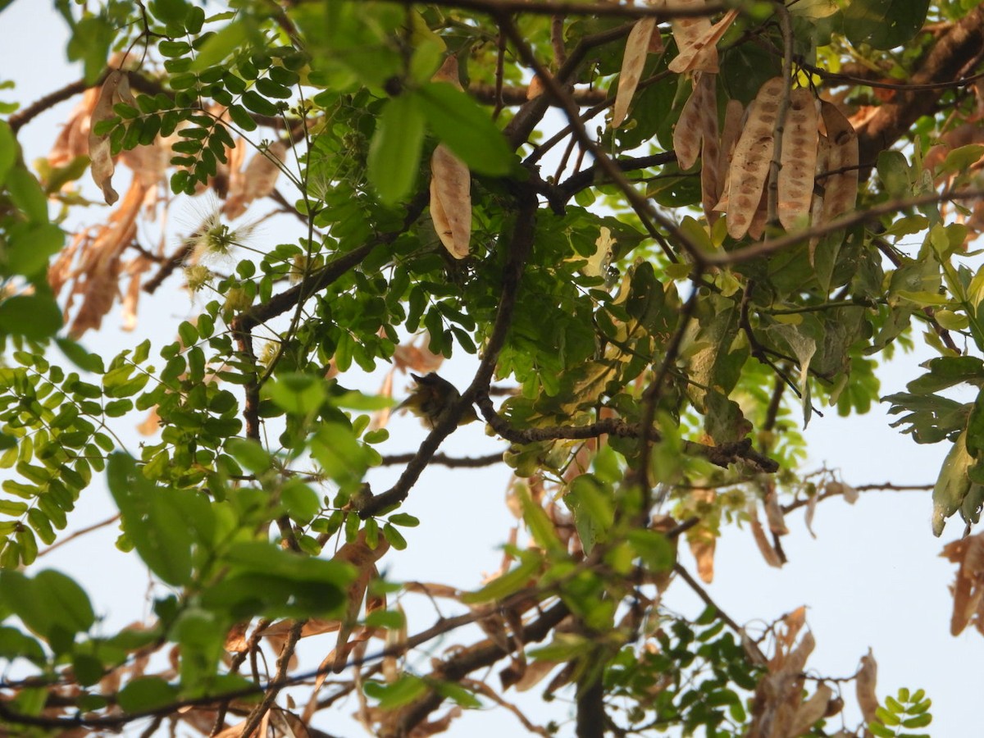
Give me the range from the camera to the small bird. Report lengths in metres. Round it.
Answer:
1.8
Along the viewing direction, how far away is the thick branch @ column 483, row 369 (metres)? Round it.
Answer:
1.6
From this vantage point, how far off is the curled dry pod @ column 753, row 157 (metres)? Round it.
Answer:
1.5
